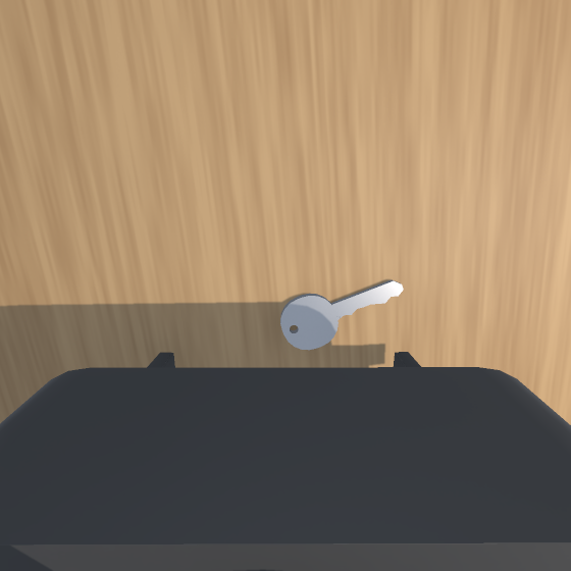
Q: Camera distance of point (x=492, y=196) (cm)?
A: approx. 15.0 cm
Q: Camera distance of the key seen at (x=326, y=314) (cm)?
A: approx. 15.7 cm
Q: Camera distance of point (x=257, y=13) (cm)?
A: approx. 12.9 cm
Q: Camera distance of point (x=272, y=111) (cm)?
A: approx. 13.8 cm
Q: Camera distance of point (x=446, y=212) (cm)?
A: approx. 15.1 cm
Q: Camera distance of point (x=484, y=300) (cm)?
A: approx. 16.2 cm
